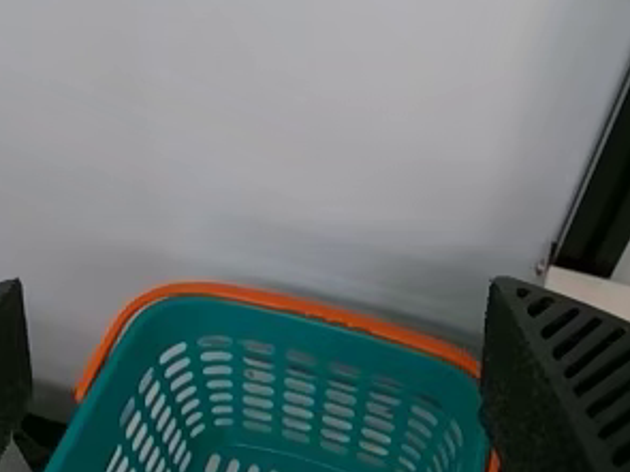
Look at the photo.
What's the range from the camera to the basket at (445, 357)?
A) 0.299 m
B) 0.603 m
B)
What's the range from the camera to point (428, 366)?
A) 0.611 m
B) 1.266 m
A)
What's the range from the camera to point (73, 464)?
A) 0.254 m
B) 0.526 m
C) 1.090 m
B)
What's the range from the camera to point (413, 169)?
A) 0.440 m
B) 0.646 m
B)
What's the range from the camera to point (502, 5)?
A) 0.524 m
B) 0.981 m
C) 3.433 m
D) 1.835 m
A)
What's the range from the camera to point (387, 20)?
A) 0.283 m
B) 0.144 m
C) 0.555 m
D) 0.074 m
C)
